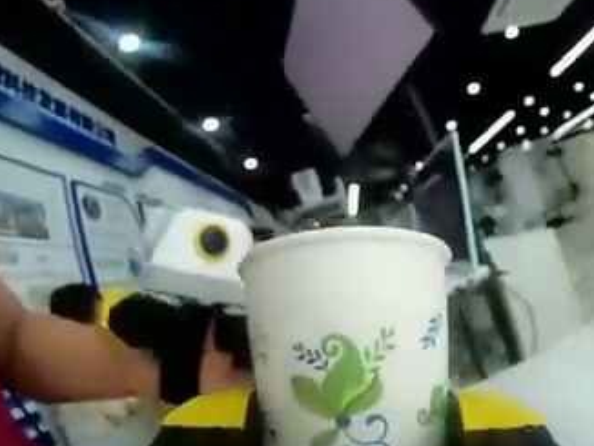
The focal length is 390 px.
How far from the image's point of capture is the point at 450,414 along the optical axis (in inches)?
3.65

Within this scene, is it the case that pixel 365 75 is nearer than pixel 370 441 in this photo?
No

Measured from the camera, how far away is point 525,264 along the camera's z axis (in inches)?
68.56

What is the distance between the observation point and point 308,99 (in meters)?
1.076

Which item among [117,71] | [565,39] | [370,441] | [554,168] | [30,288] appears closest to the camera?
[370,441]

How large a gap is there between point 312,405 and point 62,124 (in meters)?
2.467

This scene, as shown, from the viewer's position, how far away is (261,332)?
100 millimetres

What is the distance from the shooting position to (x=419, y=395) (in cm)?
8.5

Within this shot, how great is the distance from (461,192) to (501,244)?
158.1 centimetres

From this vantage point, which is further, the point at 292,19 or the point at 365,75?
the point at 292,19

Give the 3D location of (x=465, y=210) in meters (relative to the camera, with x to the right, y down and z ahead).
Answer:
(0.277, -0.022, 0.596)

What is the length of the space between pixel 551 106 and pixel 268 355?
586.3 cm

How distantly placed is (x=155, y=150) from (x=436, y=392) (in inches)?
140.16

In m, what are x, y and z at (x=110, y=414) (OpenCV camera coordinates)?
(-0.504, 0.488, 0.836)

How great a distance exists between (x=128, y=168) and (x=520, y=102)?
502.3cm

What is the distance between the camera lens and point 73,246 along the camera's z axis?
1787 mm

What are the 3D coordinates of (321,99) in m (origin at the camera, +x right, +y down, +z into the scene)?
(0.061, -0.332, 0.999)

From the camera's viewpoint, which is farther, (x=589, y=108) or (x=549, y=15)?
(x=589, y=108)

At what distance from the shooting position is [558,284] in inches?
64.77

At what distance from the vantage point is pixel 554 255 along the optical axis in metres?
1.672

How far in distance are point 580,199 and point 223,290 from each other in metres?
5.434

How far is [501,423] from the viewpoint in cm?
7.9

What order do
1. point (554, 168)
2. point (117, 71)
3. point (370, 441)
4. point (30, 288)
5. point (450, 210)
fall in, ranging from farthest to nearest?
1. point (554, 168)
2. point (117, 71)
3. point (30, 288)
4. point (450, 210)
5. point (370, 441)
